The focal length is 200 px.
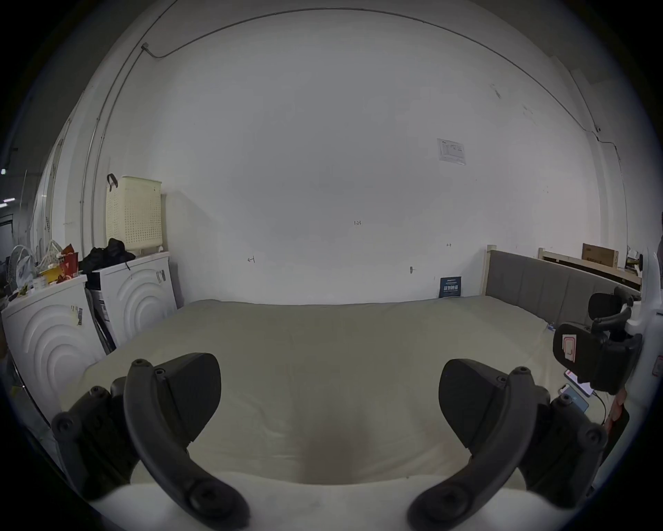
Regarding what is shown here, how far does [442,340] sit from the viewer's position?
2.119ft

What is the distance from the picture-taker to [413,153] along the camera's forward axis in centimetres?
100.4

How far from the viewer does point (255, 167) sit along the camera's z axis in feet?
3.335

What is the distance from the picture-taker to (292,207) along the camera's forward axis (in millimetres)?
1064

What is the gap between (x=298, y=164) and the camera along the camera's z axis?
1018mm

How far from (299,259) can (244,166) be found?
0.669 m

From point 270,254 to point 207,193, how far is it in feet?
1.961

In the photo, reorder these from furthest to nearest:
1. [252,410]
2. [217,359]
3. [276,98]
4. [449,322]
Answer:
1. [276,98]
2. [449,322]
3. [217,359]
4. [252,410]

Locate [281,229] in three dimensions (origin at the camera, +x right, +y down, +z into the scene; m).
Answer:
(-0.286, -0.212, 1.085)

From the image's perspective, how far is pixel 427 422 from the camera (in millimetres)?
319

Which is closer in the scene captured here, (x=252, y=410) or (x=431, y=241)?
(x=252, y=410)

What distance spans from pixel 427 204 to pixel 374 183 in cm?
35.2

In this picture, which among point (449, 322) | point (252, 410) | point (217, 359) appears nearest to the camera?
point (252, 410)

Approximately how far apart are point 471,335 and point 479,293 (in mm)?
735

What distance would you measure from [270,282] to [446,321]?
38.64 inches

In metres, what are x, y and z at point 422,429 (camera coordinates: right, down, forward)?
(0.200, 0.362, 0.305)

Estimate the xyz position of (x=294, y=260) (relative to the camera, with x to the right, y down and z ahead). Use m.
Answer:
(-0.217, -0.032, 1.116)

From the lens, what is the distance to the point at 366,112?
3.129 feet

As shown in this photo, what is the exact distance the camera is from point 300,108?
94.5cm

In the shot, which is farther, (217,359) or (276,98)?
(276,98)

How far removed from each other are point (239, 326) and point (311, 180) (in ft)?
2.796

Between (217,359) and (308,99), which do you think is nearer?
(217,359)

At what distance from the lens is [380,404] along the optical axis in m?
0.400
